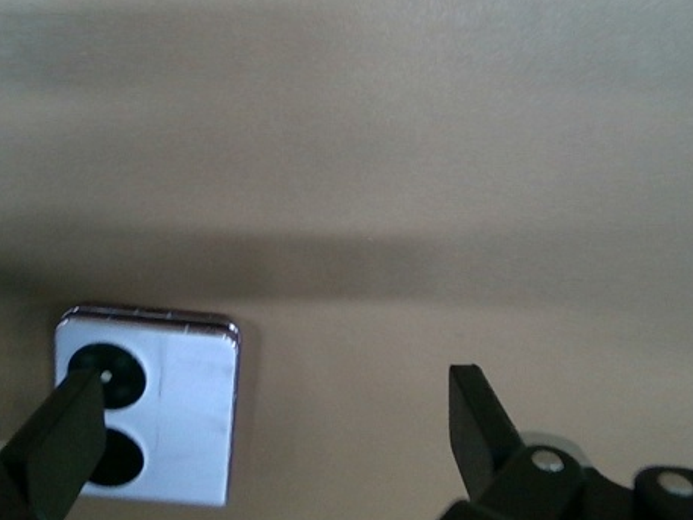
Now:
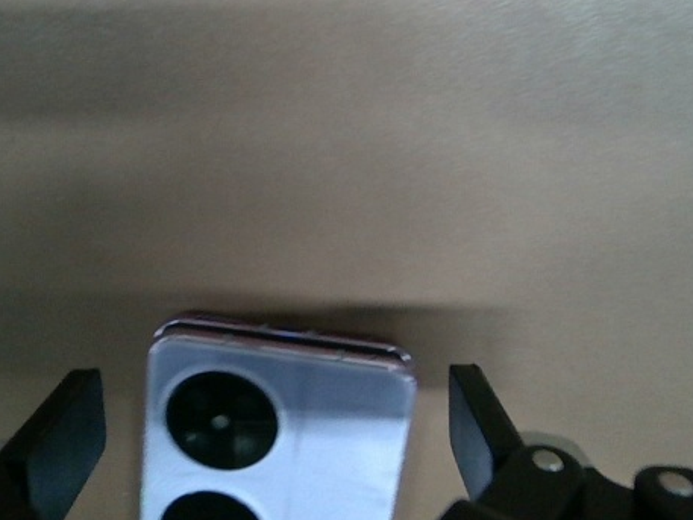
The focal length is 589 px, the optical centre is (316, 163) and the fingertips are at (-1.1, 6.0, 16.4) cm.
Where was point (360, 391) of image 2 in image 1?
[201, 353]
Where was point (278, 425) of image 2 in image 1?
[146, 378]
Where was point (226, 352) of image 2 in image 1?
[107, 330]
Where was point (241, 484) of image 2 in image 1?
[126, 420]
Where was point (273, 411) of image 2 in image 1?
[142, 368]
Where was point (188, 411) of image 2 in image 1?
[84, 370]
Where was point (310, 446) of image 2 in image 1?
[169, 391]
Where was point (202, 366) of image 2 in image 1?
[91, 339]
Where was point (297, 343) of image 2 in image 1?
[158, 322]
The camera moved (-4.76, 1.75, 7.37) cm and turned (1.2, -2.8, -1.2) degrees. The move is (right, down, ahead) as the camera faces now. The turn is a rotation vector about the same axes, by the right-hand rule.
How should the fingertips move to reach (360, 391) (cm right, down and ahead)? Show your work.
Match in image 1: (201, 353)
Lens distortion: small
Without the rotation = (201, 353) rotated by (-1.2, 2.8, 1.2) degrees = (226, 363)
Parallax in x = 226 - 360 = -134 px
Pixels from centre = 226 - 316 = -90 px
Depth = (focal length * move right - pixels from centre * move ahead) / parallax = (589 * (-4.76) - (-90) * 7.37) / (-134) = (-2803.64 - (-663.3)) / (-134) = -2140.34 / (-134) = 16.0 cm
Right of the camera = (x - centre x) * depth / focal length = (360 - 316) * 16.0 / 589 = 1.2 cm
Down from the camera = (y - centre y) * depth / focal length = (391 - 163) * 16.0 / 589 = 6.2 cm
From the fingertips = (right, down, depth) - fingertips = (1.2, 6.2, 16.0) - (-1.1, 6.0, 16.4) = (2.3, 0.2, -0.4) cm
If I closed now, would that point be between the fingertips? maybe
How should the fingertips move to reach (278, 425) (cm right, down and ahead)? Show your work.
Match in image 1: (146, 378)
Lens distortion: small
Without the rotation = (146, 378) rotated by (-1.2, 2.8, 1.2) degrees = (171, 386)
Parallax in x = 171 - 278 = -107 px
Pixels from centre = 171 - 316 = -145 px
Depth = (focal length * move right - pixels from centre * move ahead) / parallax = (589 * (-4.76) - (-145) * 7.37) / (-107) = (-2803.64 - (-1068.65)) / (-107) = -1734.99 / (-107) = 16.2 cm
Right of the camera = (x - centre x) * depth / focal length = (278 - 316) * 16.2 / 589 = -1.0 cm
Down from the camera = (y - centre y) * depth / focal length = (425 - 163) * 16.2 / 589 = 7.2 cm
From the fingertips = (right, down, depth) - fingertips = (-1.0, 7.2, 16.2) - (-1.1, 6.0, 16.4) = (0.1, 1.2, -0.2) cm
If I closed now, would that point be between the fingertips? maybe
